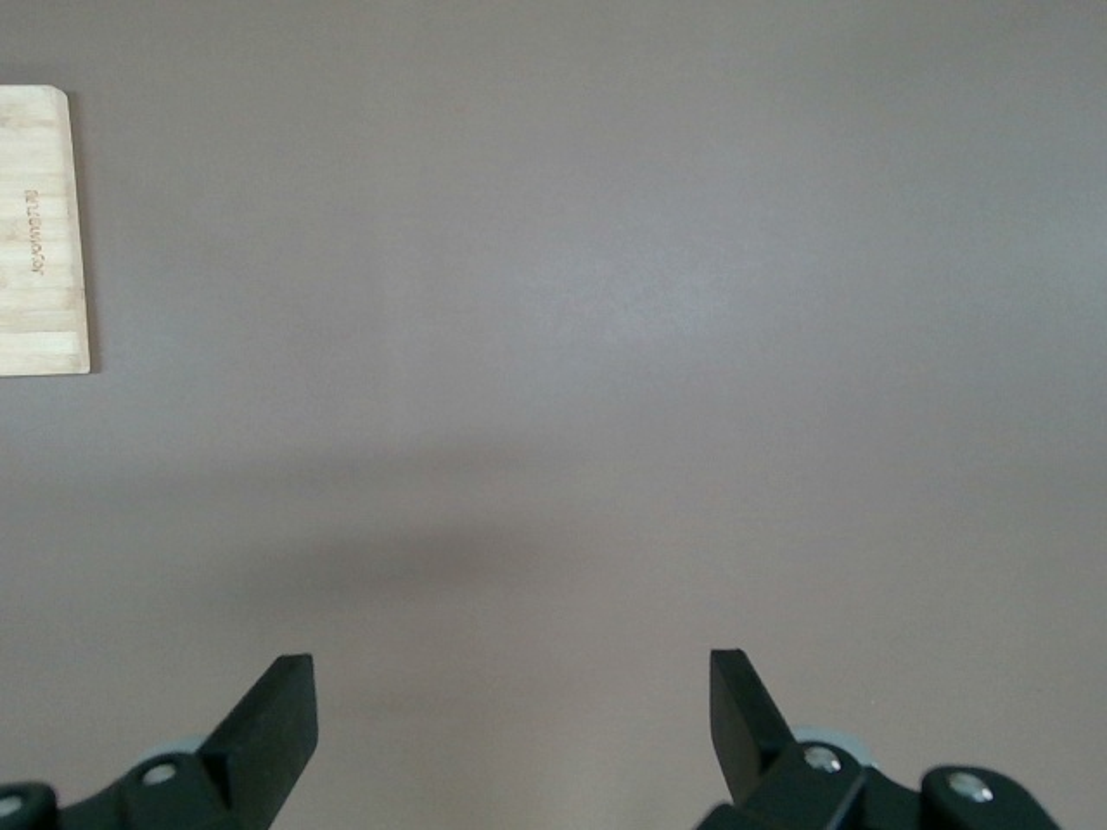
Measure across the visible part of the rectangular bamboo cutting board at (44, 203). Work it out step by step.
Actual size ≈ 23.9 cm
Opposite edges: (44, 87), (44, 374)
Size in the image = 374 − 87 = 287 px
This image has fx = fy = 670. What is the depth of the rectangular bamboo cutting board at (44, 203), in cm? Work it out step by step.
Distance from the camera = focal length × actual size / size in the image = 670 × 23.9 / 287 = 55.8 cm
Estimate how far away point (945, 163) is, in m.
0.588
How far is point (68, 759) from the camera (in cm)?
61.0
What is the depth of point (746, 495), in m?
0.608
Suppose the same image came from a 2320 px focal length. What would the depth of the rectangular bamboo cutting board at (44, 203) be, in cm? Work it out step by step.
Distance from the camera = focal length × actual size / size in the image = 2320 × 23.9 / 287 = 193.2 cm
